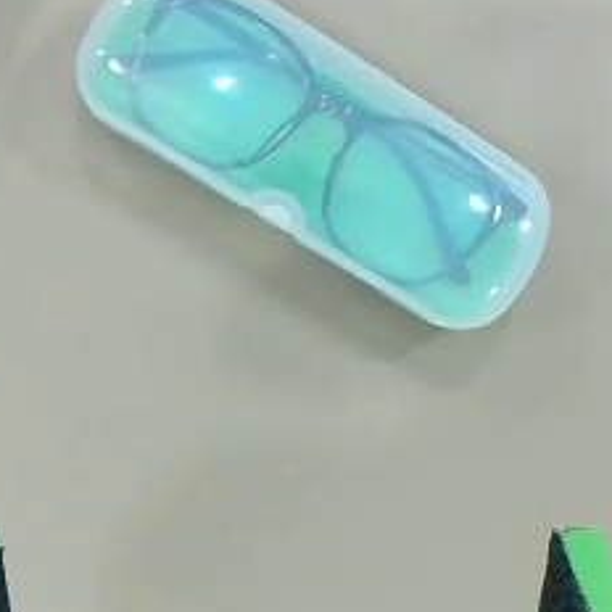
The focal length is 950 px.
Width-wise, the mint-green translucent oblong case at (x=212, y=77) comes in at 6.0 cm.
